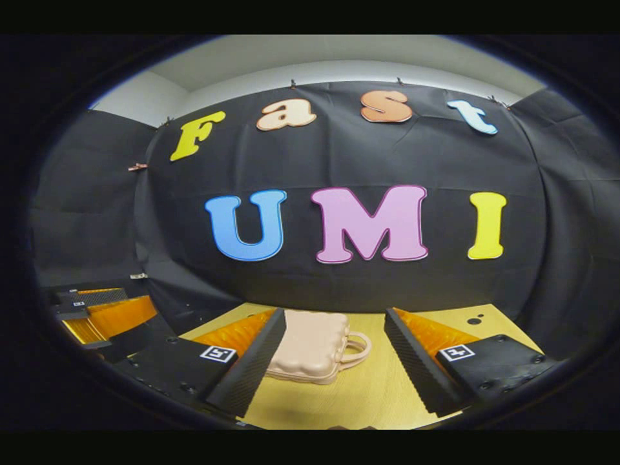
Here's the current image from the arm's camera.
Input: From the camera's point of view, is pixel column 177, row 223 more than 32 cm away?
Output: yes
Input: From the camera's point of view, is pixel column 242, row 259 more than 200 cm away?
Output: no
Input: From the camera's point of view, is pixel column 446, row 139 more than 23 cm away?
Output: yes
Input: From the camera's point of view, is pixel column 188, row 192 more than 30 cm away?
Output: yes
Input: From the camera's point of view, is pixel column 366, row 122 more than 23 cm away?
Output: yes
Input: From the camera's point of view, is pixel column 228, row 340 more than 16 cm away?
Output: no
